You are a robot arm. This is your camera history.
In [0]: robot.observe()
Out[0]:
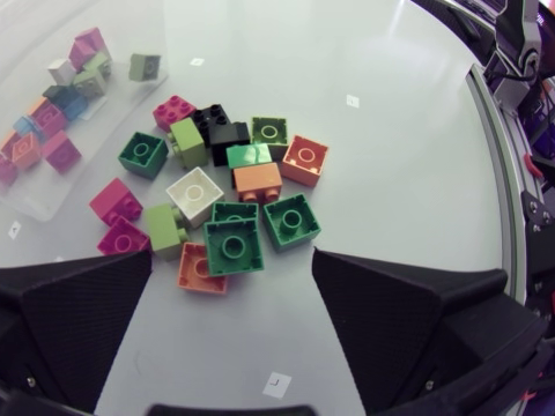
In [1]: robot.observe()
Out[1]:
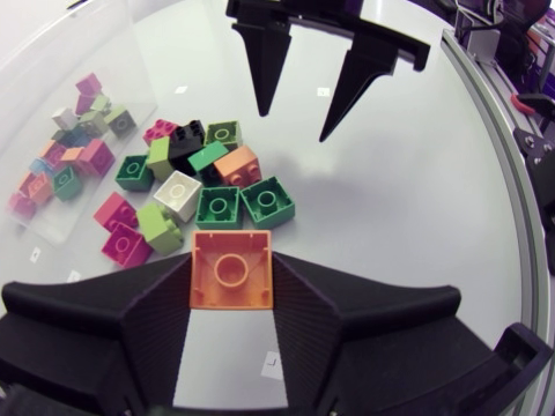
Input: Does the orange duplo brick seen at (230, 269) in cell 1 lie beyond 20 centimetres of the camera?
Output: no
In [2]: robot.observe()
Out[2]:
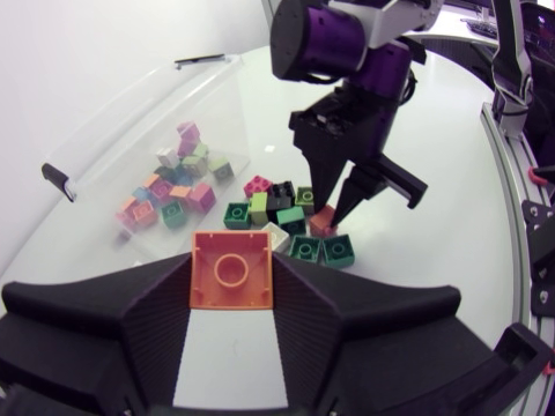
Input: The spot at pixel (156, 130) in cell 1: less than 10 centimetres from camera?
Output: no
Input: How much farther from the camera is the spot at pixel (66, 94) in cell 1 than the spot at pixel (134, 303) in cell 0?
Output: 8.4 centimetres
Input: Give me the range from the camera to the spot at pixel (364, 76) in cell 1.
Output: 14.9 centimetres
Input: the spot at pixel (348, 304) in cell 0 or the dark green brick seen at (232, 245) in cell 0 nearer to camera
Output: the spot at pixel (348, 304) in cell 0
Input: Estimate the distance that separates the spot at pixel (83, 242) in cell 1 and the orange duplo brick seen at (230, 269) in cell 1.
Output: 20.9 centimetres
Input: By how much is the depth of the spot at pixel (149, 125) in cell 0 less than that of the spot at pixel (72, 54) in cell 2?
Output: 18.2 centimetres
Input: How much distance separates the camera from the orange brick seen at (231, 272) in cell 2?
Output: 9.9 centimetres
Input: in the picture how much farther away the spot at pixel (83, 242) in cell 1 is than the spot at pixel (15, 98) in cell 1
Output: 9.8 centimetres
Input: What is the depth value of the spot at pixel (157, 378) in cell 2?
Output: 5.5 centimetres
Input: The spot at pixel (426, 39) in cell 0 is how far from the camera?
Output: 40.1 centimetres
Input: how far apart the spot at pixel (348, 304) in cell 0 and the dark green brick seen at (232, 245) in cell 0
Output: 9.2 centimetres
